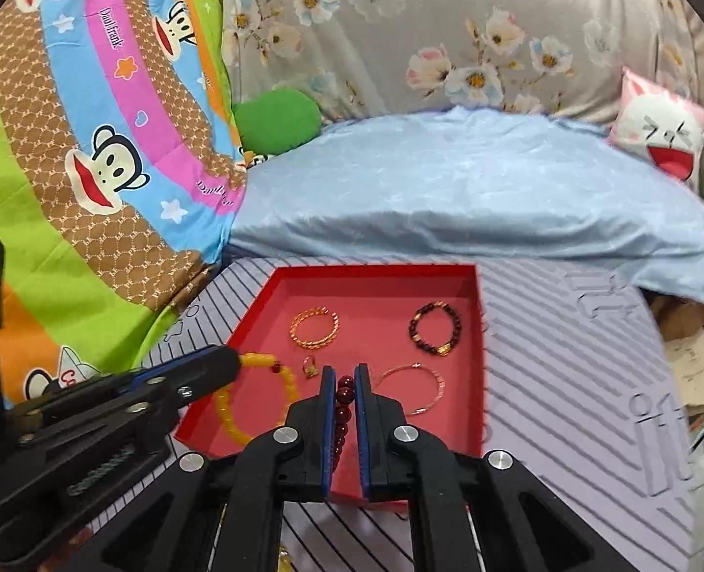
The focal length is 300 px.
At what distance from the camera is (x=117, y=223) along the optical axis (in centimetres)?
42.2

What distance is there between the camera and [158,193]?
1.685 ft

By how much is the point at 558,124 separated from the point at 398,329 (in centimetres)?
107.2

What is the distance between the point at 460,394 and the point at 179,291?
0.473m

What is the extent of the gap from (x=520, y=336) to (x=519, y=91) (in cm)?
106.4

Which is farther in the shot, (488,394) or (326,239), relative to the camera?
(326,239)

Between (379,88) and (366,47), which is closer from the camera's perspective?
(366,47)

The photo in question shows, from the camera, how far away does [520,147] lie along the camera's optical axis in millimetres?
651

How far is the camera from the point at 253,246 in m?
0.562

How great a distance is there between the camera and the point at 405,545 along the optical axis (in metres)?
0.155

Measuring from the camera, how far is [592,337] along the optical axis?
245 mm

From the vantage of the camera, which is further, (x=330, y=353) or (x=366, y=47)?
(x=366, y=47)

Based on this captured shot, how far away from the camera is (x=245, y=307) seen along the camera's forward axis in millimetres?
413

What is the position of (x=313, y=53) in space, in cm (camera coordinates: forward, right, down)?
(90.0, -14.0, -88.7)

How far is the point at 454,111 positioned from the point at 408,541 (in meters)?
1.183

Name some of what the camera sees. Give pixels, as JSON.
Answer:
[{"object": "red beads", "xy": [344, 403]}]

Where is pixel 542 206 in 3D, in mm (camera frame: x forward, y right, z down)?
(410, 306, -131)

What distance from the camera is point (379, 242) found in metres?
0.497
